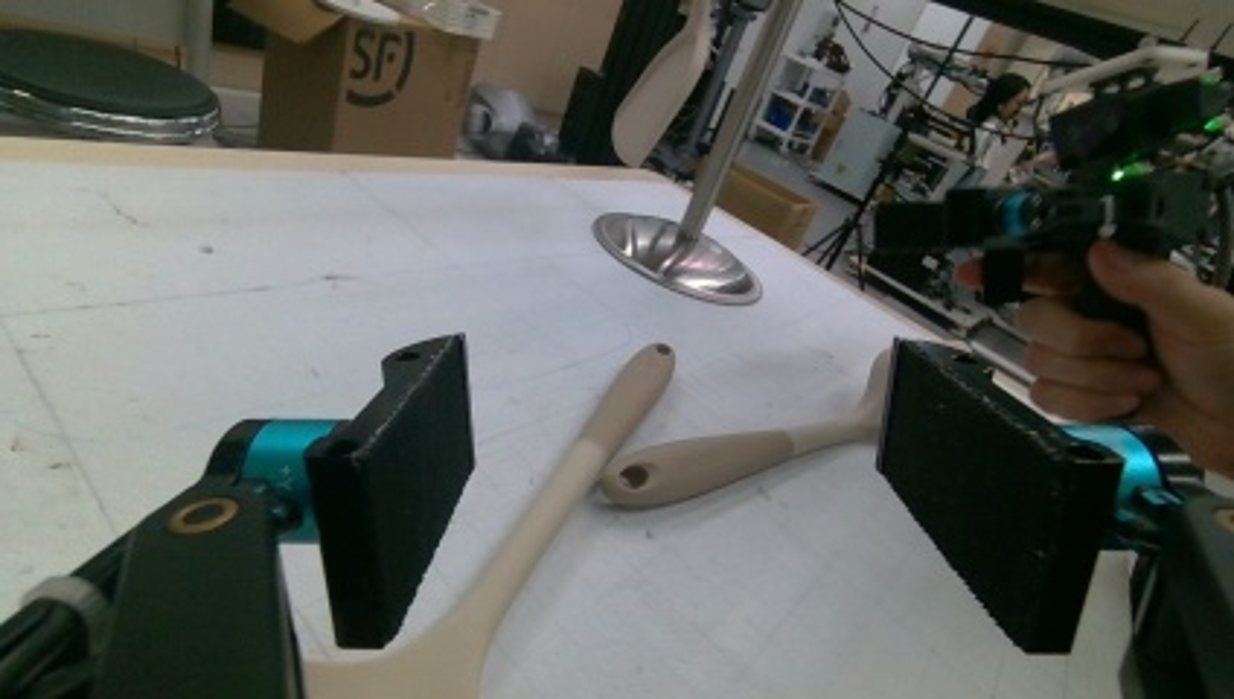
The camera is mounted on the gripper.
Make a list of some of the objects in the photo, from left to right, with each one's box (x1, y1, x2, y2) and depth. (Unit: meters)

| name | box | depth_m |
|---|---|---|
| round black stool | [0, 29, 218, 143] | 0.875 |
| cardboard box | [233, 0, 480, 157] | 1.578 |
| beige kitchen utensil | [306, 344, 675, 699] | 0.168 |
| cardboard box | [474, 0, 623, 122] | 3.128 |
| beige kitchen utensil | [600, 350, 891, 507] | 0.252 |
| cardboard box | [716, 163, 818, 250] | 2.243 |
| cardboard box | [809, 114, 844, 163] | 4.466 |

